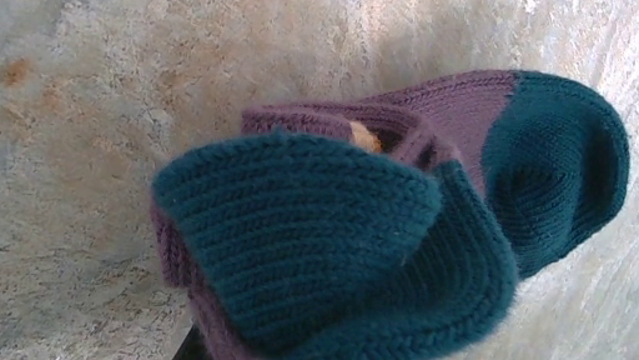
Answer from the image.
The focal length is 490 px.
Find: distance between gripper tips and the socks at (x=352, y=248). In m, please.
0.031
